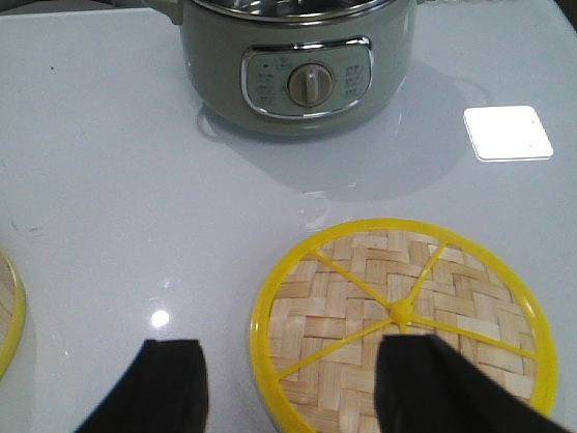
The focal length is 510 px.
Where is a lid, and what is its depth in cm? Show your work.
Position in the image: (361, 282)
Opposite edges: (267, 406), (518, 279)
Apparent span = √((518 − 267)² + (406 − 279)²) = 281 px
True span ≈ 21.8 cm
Distance = focal length × true span / apparent span = 510 × 21.8 / 281 = 39.6 cm
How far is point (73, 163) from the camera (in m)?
0.533
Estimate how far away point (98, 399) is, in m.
0.378
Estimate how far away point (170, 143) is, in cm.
54.7
